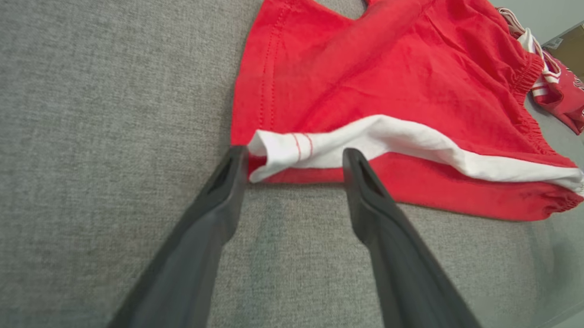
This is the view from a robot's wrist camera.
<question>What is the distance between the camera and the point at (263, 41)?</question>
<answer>Roughly 14.7 centimetres.</answer>
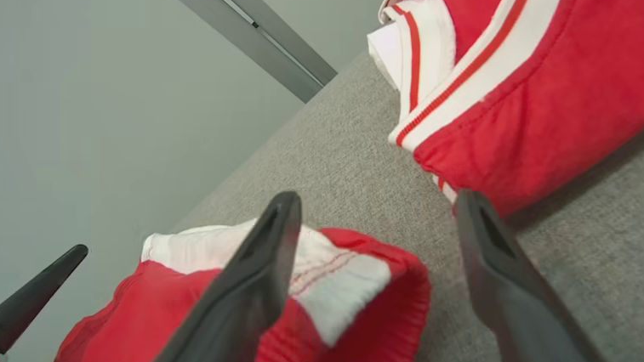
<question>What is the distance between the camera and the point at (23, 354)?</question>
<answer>Roughly 90.7 centimetres.</answer>
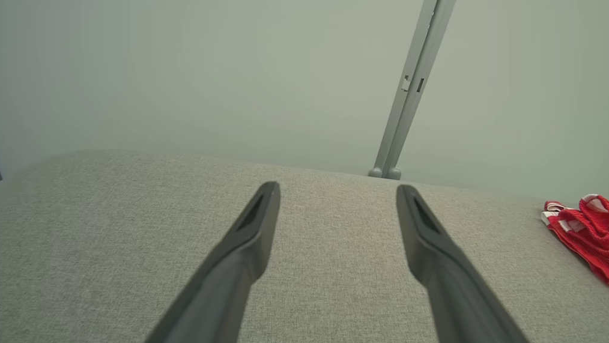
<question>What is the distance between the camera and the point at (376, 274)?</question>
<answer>Roughly 28.1 centimetres.</answer>
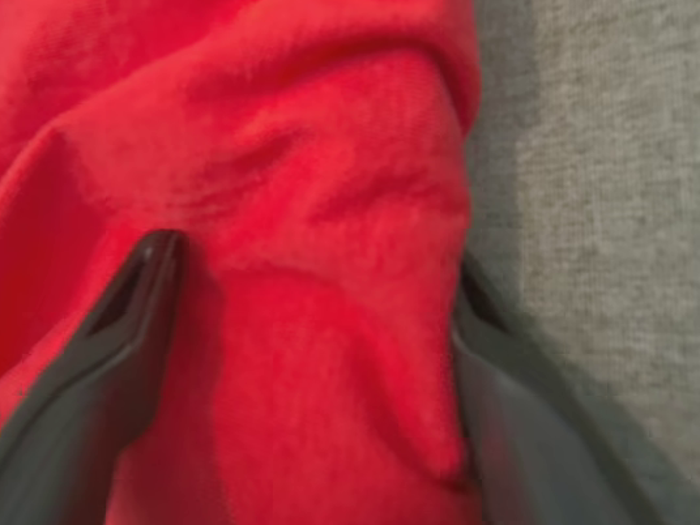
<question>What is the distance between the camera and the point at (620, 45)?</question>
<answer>Roughly 9.1 centimetres.</answer>
